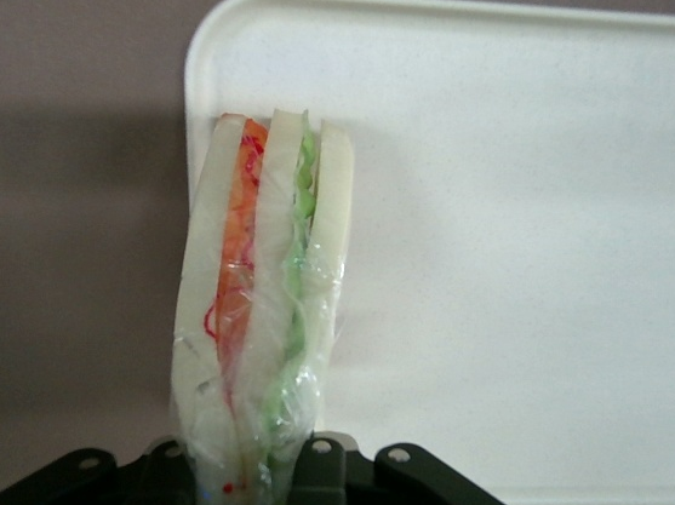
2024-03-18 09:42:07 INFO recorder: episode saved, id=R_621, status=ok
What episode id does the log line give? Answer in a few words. R_621
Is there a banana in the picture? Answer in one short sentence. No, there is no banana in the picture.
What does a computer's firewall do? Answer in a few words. Blocks unwanted network traffic
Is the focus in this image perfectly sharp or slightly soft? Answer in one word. Soft
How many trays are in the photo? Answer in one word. One
What's the camera depth reading for the sandwich at x=261, y=321 (m)? Digits only. 0.119
